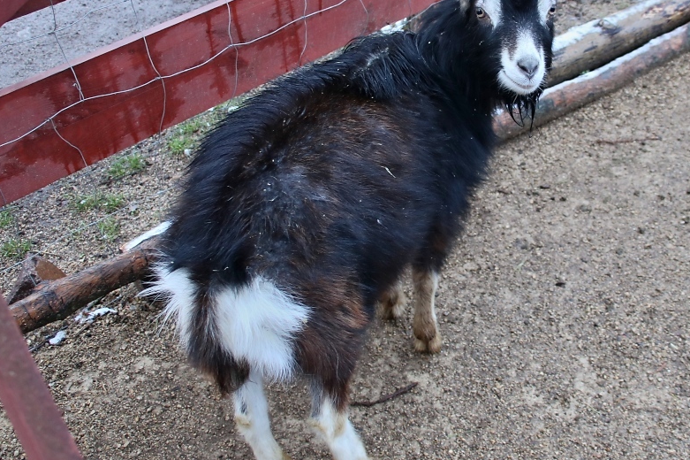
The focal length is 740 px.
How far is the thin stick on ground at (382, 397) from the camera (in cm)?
344.2
